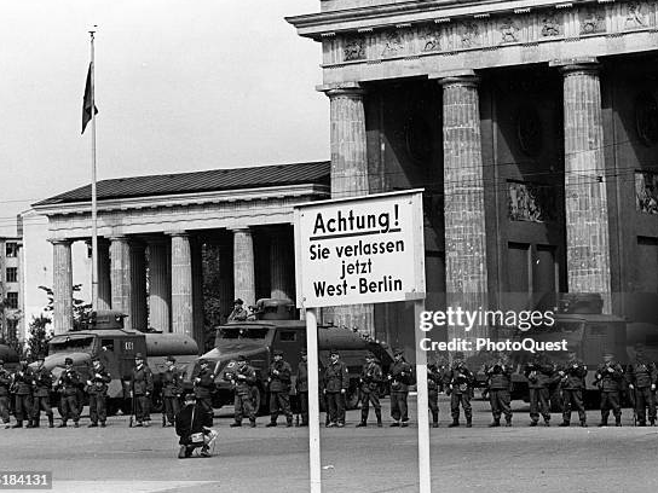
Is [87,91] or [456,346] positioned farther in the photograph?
[87,91]

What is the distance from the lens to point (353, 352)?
44093mm

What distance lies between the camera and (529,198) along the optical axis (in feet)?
204

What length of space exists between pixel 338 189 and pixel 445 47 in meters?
6.72

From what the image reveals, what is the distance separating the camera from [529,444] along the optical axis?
26296mm

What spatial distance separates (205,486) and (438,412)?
18.7m

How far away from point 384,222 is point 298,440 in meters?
19.1

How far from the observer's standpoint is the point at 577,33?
185 feet

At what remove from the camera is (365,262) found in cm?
1103

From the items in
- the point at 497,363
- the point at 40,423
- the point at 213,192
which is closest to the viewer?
the point at 497,363

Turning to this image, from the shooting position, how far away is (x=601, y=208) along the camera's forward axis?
56943 mm

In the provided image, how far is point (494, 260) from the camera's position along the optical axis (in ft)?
196

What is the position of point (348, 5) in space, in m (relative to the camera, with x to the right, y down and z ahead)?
(0.75, -9.12, 61.18)

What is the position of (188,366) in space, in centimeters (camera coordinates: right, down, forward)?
(-348, 297, 4002)

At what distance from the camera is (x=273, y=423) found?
114 feet

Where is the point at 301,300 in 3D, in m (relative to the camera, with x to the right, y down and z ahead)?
(-0.19, 0.38, 11.42)

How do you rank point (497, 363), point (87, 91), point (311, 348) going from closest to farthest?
point (311, 348), point (497, 363), point (87, 91)

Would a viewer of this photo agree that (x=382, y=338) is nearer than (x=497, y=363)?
No

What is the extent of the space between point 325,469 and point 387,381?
46.2 feet

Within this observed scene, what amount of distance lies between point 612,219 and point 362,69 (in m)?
11.0

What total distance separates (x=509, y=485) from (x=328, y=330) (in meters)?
25.4

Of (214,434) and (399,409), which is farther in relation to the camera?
(399,409)

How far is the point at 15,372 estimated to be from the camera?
40.0 meters
